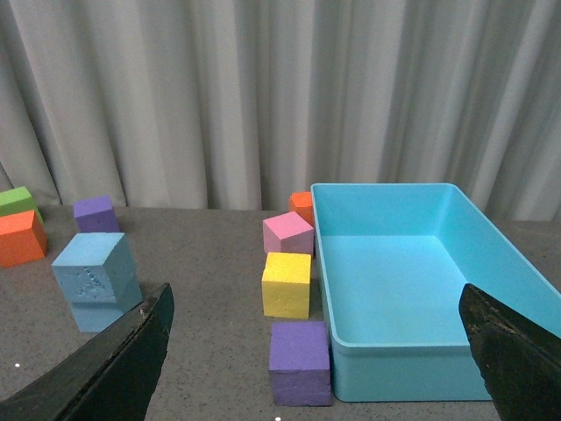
Rotate the picture 270 degrees clockwise. Does the blue block near (94, 269) end up below or above the yellow block near (285, 281)? Answer in JSON.
Answer:
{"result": "below"}
Which side edge of the image is the yellow block near (285, 281) not nearer to than the blue block near (94, 269), left or right? Answer in JSON.
Answer:
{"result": "left"}
